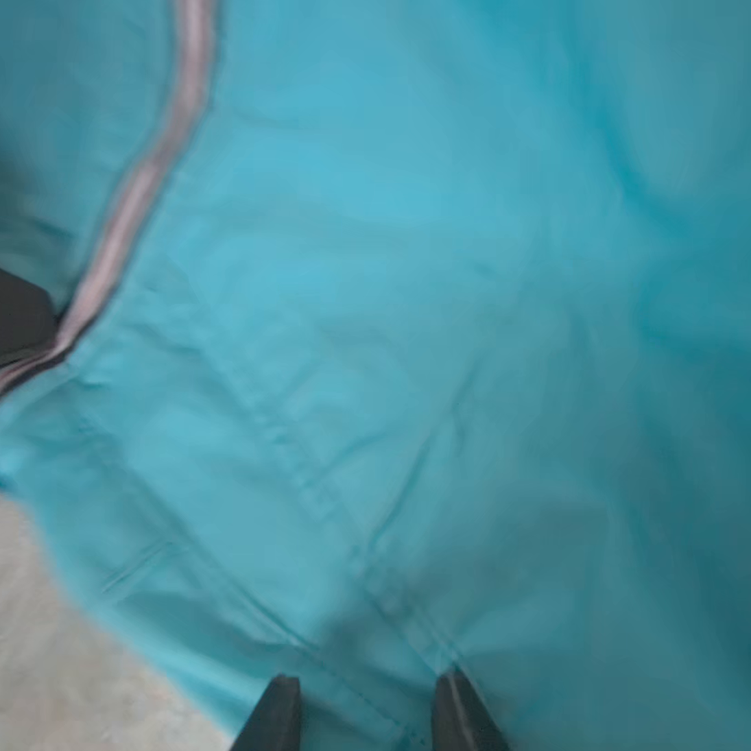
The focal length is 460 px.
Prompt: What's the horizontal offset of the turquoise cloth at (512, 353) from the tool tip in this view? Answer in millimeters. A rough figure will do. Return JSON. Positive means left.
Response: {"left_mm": -32}

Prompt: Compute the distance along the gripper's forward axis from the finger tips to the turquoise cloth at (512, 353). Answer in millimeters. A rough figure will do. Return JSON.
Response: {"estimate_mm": 42}

